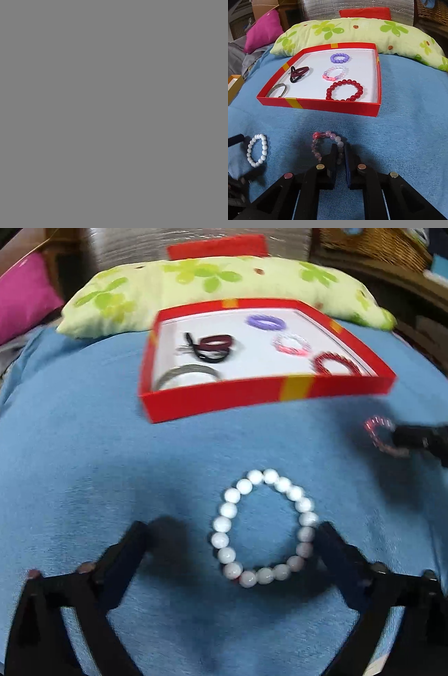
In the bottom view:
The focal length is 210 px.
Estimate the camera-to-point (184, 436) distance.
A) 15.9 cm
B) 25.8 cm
A) 15.9 cm

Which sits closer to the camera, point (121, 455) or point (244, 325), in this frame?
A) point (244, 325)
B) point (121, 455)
B) point (121, 455)

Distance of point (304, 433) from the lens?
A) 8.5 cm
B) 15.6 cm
B) 15.6 cm

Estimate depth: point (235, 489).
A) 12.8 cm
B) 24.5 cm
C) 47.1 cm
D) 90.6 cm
A) 12.8 cm

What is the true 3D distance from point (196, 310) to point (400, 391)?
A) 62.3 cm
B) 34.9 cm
B) 34.9 cm

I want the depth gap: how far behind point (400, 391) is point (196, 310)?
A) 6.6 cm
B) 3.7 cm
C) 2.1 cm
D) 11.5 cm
D) 11.5 cm

